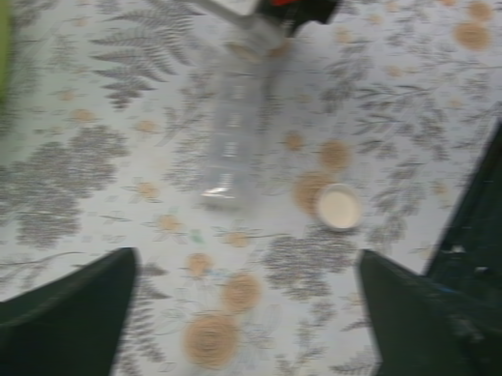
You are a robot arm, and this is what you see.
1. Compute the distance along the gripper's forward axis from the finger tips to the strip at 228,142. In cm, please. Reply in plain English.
It's 16.0 centimeters.
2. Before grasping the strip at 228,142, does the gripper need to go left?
Yes.
